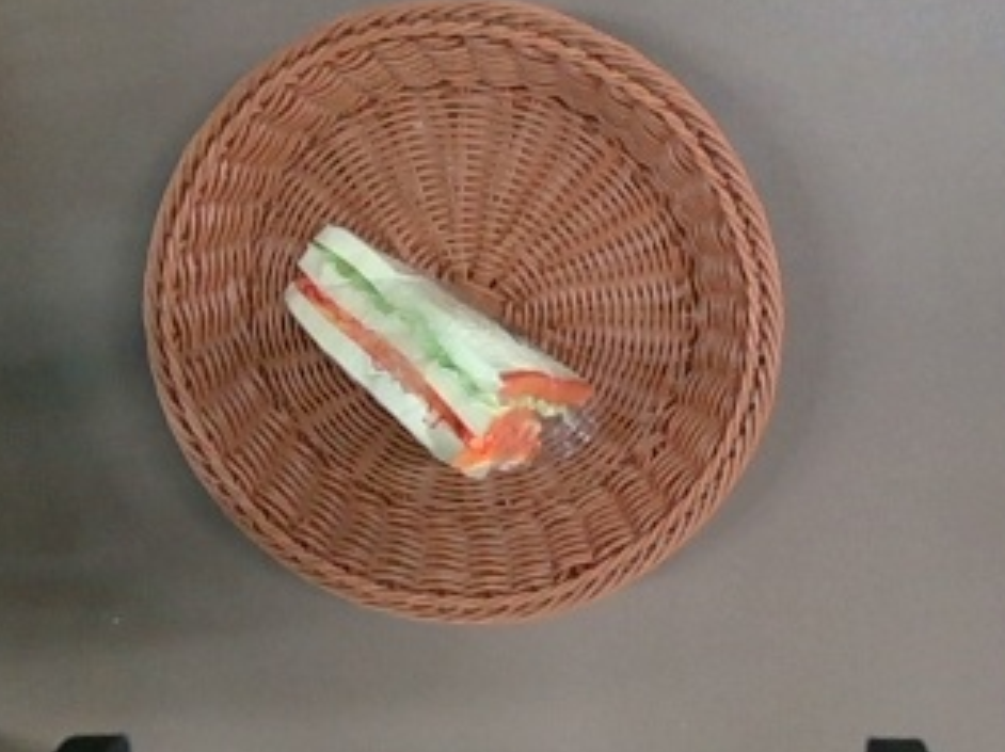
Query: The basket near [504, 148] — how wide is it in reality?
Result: 29.0 cm
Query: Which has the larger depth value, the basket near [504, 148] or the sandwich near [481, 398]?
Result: The basket
